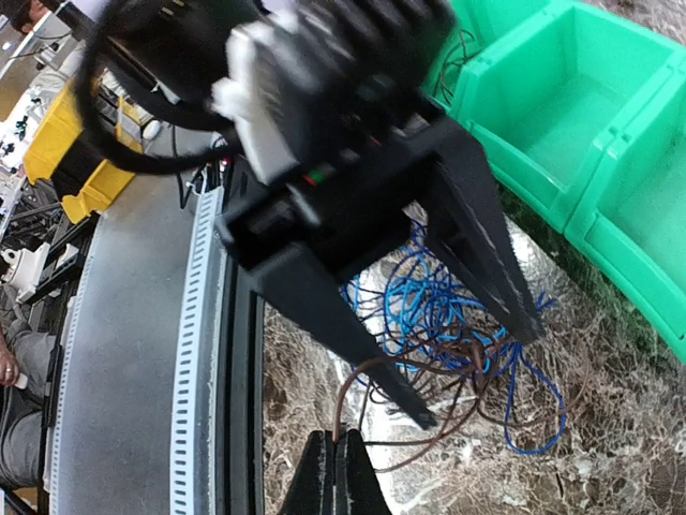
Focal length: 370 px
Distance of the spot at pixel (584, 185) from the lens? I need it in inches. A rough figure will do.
~7 in
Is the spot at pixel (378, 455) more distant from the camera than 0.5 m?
No
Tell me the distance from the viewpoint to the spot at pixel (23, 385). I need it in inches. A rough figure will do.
~23 in
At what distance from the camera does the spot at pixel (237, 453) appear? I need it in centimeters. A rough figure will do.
~29 cm
